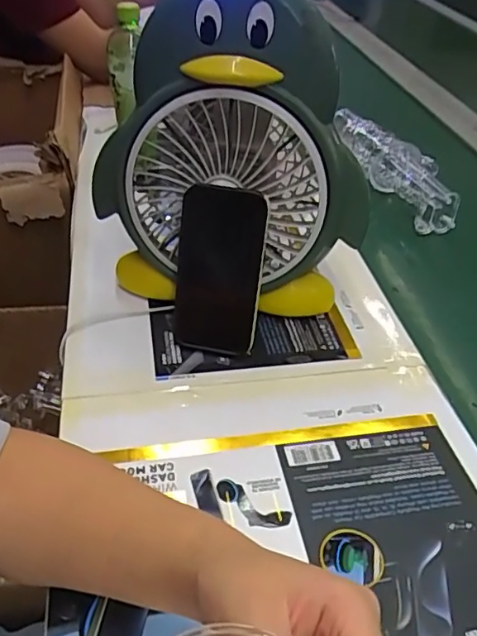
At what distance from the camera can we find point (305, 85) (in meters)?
0.515

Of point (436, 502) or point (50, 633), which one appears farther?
point (436, 502)

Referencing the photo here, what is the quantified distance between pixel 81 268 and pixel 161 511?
0.414 m

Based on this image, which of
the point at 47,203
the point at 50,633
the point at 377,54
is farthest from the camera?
the point at 377,54

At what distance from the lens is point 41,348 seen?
81.1 centimetres

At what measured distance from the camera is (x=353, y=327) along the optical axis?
1.897ft

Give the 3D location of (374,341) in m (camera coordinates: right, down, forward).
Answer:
(0.132, 0.024, 0.555)

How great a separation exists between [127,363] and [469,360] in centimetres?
59.7

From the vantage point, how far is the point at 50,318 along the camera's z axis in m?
0.799

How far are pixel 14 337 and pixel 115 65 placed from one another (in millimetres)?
397

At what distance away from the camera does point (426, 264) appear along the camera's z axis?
812mm

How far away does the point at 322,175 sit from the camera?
50.3 cm

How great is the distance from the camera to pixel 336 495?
423mm

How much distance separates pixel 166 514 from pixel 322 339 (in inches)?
11.85

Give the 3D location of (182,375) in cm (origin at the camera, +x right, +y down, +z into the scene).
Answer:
(-5.1, 5.3, 51.3)

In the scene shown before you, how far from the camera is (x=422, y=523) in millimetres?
407

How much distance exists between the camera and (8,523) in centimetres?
33.1

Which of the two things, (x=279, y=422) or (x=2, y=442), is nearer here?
(x=2, y=442)

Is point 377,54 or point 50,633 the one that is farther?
point 377,54

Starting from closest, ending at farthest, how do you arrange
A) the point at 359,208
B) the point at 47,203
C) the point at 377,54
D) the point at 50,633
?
the point at 50,633 → the point at 359,208 → the point at 47,203 → the point at 377,54

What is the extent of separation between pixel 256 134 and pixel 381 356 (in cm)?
24.0

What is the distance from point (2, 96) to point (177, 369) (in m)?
0.853

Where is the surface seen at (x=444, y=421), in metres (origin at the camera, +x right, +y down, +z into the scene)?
(0.176, 0.089, 0.486)
